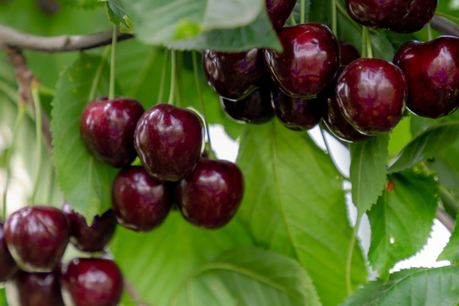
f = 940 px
Euclidean distance the green leaf located at (402, 219) to the dark red cherry located at (168, 141) (inches):
3.5
width (the dark red cherry located at (168, 141)) (inches):
1.0
